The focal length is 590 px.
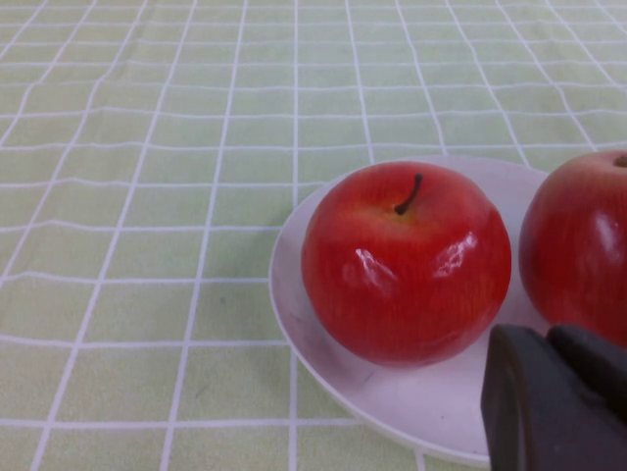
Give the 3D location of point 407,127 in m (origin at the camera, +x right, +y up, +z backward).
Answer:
(0.066, 0.079, -0.403)

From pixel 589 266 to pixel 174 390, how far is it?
0.557 feet

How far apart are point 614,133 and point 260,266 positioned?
259 mm

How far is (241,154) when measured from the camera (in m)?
0.380

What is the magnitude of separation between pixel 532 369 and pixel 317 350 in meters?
0.174

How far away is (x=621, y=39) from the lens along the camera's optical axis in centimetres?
50.5

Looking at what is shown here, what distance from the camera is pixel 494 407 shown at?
0.353 ft

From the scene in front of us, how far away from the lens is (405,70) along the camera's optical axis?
467mm

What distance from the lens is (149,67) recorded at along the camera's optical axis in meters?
0.470

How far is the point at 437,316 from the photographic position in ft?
0.683

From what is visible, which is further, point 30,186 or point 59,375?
point 30,186

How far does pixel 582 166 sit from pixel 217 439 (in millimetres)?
179

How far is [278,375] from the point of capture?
0.254 m

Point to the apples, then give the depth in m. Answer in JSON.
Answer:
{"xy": [408, 260], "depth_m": 0.206}

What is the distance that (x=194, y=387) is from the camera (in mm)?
250

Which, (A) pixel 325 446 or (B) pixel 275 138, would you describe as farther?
(B) pixel 275 138

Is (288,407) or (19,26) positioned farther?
(19,26)

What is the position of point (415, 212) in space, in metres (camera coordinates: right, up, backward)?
(0.039, 0.012, -0.220)
